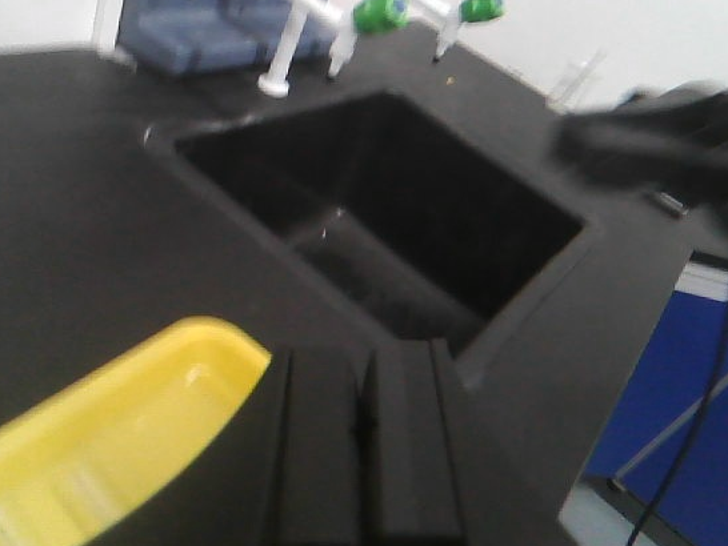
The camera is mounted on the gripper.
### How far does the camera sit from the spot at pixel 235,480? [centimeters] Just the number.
8.5

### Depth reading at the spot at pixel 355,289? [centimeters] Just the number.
108.5

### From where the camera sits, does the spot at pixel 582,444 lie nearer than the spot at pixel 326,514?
Nope.

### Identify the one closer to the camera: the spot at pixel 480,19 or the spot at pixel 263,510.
spot at pixel 263,510

